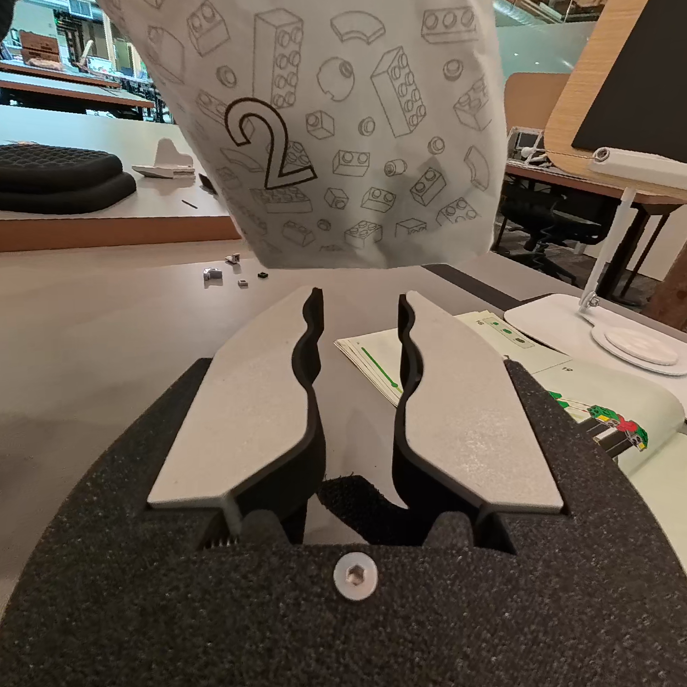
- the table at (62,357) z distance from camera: 24.8 cm
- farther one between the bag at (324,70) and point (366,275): Point (366,275)
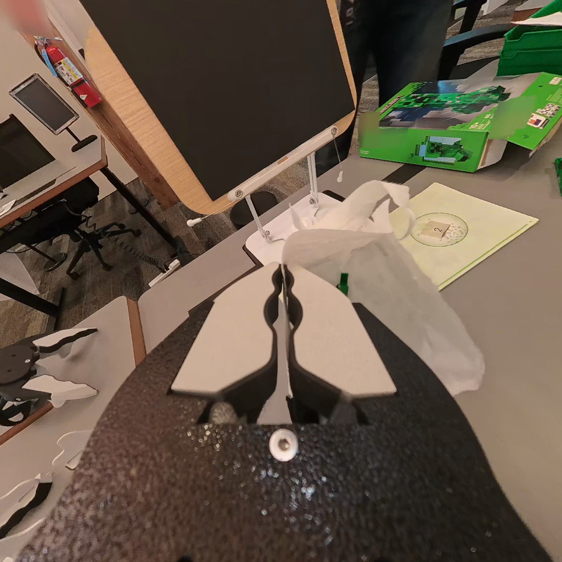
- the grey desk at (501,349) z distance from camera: 28.2 cm
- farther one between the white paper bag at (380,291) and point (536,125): Point (536,125)
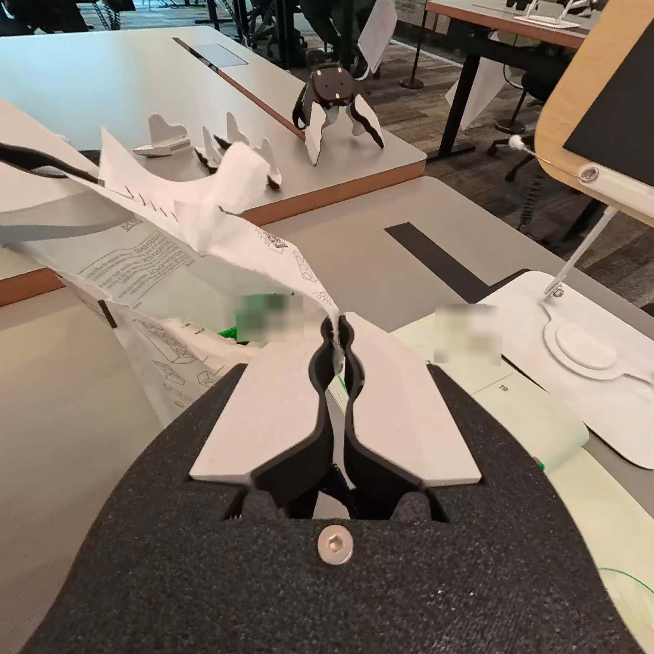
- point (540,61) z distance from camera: 126.2 cm
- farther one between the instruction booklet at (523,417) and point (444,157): Point (444,157)
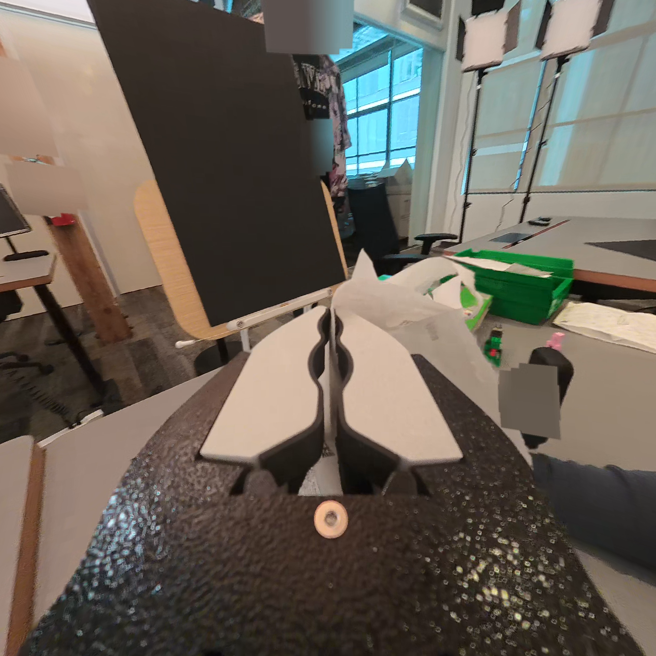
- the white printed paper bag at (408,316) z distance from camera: 13.4 cm
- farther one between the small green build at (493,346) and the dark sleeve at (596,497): The small green build
